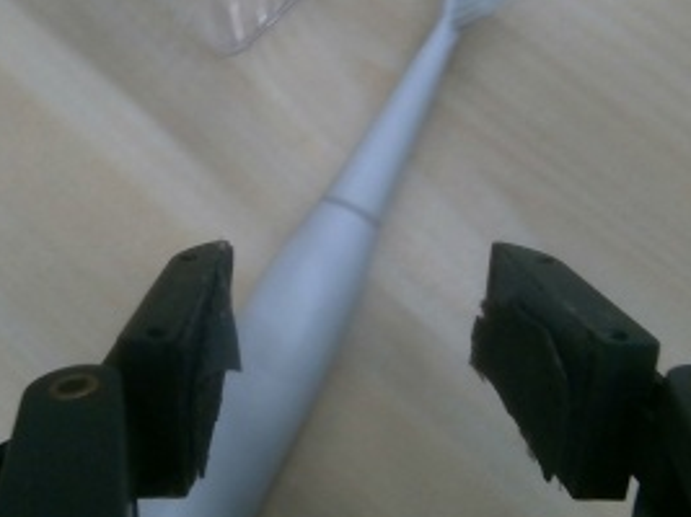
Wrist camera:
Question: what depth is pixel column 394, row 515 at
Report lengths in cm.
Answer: Somewhere near 14.1 centimetres.

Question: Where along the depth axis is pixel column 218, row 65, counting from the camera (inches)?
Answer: I'd estimate 6.2 inches.

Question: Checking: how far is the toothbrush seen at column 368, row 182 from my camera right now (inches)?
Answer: About 6.0 inches.

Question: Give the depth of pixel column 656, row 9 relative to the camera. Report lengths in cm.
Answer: Approximately 17.0 centimetres.

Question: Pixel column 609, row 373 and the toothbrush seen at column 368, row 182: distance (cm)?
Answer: Just about 9.4 centimetres.

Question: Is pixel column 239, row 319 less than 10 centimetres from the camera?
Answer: No.

